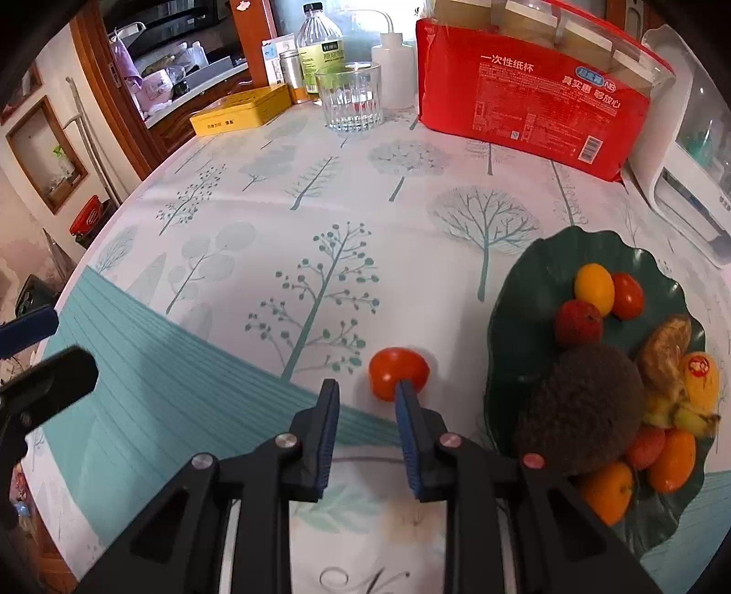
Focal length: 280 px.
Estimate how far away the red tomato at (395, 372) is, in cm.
13.5
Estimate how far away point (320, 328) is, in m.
0.168
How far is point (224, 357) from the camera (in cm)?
16.4
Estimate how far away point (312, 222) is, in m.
0.214
